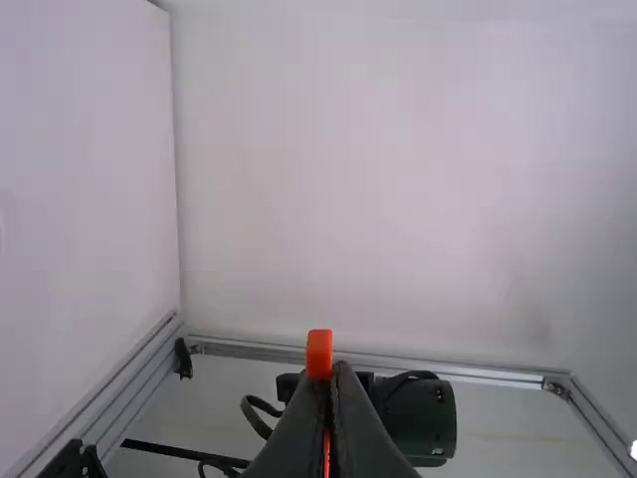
Ranking the point at (346, 406) and the point at (350, 199) by distance from the camera, which comes out farther?
point at (350, 199)

Ranking the point at (226, 300) and the point at (282, 91) by distance from the camera, which comes out farther?
point at (226, 300)

Ranking the point at (225, 333) and the point at (215, 74) by distance from the camera, which comes out farther?
point at (225, 333)

Give the depth of the point at (259, 283) relative to the camera. (in cm) Digits only.
98.5

So how far is the point at (215, 74) from the point at (350, 199), in cm? Digits only.
41.3

How far is it from the point at (282, 91) over to the point at (346, 406), in cm? Digits only.
87.5

Say how far the point at (259, 283) is from the point at (226, 300). (in cm) Digits only.
10.2

